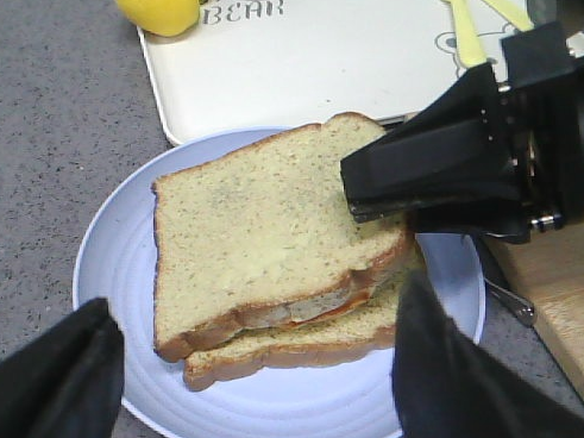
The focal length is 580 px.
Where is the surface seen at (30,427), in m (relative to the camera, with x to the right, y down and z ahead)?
(-0.034, 0.027, 0.076)

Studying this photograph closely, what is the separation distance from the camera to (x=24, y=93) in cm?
46.1

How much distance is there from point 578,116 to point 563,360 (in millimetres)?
151

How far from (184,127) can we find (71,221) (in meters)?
0.11

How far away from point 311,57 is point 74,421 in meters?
0.45

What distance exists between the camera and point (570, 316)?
0.33 metres

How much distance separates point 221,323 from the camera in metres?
0.28

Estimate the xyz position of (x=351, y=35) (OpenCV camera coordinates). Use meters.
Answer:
(0.054, -0.167, 0.532)

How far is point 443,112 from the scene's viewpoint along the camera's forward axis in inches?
9.38

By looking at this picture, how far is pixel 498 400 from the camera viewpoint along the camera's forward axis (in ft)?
0.26

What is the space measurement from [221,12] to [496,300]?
1.196ft

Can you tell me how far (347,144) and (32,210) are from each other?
0.21m

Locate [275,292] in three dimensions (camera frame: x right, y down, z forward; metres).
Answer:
(-0.008, 0.035, 0.276)

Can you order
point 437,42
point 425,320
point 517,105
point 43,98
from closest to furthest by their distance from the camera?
1. point 425,320
2. point 517,105
3. point 43,98
4. point 437,42

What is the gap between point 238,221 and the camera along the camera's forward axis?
0.30 meters

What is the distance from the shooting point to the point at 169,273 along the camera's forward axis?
0.30 meters

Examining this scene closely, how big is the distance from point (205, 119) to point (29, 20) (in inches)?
8.81

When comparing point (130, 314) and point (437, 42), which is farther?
point (437, 42)

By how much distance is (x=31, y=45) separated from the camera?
0.51 metres

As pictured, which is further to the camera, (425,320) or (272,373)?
(272,373)

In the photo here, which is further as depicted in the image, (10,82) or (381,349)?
(10,82)

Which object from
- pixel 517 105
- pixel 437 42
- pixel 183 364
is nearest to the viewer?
pixel 517 105

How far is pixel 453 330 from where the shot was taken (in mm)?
98
